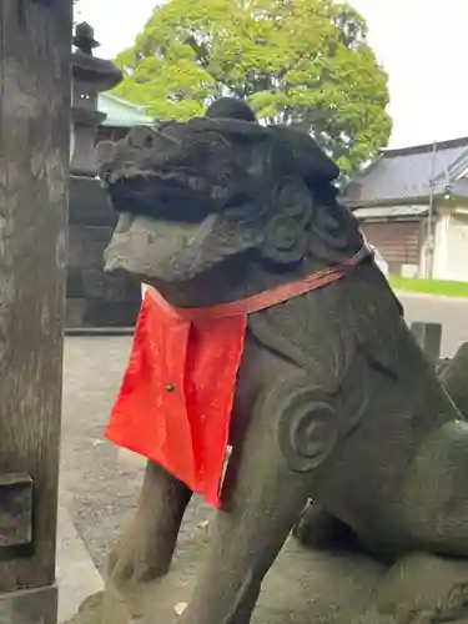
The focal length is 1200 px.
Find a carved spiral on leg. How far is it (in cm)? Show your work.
Position in the image: (307, 429)
Opposite edges: (303, 472), (312, 388)
Size in pixels = √((312 − 303)² + (472 − 388)²) = 84 px
Physical size ≈ 12.2 cm
Distance = focal length × physical size / size in pixels = 1200 × 12.2 / 84 = 174.3 cm
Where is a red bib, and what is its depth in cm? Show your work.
Position in the image: (191, 380)
Opposite edges: (144, 454), (361, 250)
Size in pixels = √((361 − 144)² + (454 − 250)²) = 298 px
Physical size ≈ 45.5 cm
Distance = focal length × physical size / size in pixels = 1200 × 45.5 / 298 = 183.2 cm
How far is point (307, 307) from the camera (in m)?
1.773
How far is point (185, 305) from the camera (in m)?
1.804
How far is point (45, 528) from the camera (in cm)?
248.5
